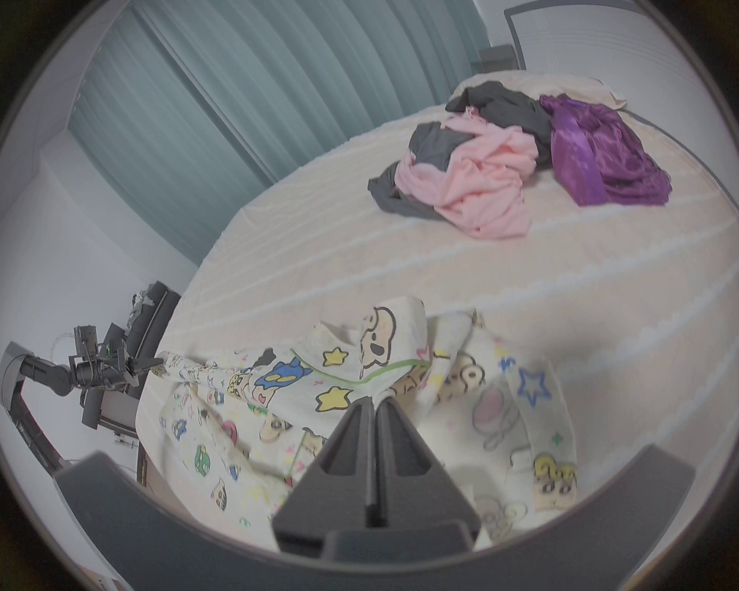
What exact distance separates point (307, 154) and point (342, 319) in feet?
4.707

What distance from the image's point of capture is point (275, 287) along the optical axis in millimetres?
338

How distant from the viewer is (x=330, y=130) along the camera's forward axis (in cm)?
105.2

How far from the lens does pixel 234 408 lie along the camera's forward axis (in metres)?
0.217

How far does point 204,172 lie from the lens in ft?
3.742

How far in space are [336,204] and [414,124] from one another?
542mm

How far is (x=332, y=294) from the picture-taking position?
25.7 cm

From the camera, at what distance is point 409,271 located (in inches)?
8.81

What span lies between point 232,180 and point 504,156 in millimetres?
1791

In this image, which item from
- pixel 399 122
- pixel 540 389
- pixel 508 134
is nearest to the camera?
pixel 540 389

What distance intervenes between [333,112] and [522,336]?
1.478 m

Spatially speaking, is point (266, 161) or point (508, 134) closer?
point (508, 134)

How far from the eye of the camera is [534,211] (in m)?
0.189

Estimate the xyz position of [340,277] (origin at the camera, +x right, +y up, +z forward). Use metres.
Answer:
(-0.039, 0.024, 0.269)

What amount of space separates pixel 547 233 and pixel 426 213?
15.2cm

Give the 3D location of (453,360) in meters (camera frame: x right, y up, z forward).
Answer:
(0.057, -0.043, 0.124)

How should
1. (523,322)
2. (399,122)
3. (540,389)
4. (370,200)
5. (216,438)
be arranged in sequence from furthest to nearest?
(399,122), (370,200), (216,438), (523,322), (540,389)

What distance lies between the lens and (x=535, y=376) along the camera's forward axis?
107 mm

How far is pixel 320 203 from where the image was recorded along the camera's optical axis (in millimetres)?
475

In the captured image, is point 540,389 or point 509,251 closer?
point 540,389

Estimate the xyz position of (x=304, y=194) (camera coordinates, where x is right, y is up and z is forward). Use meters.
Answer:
(-0.212, 0.330, 0.596)

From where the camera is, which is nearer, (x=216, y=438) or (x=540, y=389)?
(x=540, y=389)

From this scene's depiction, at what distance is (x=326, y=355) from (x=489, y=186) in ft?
0.795
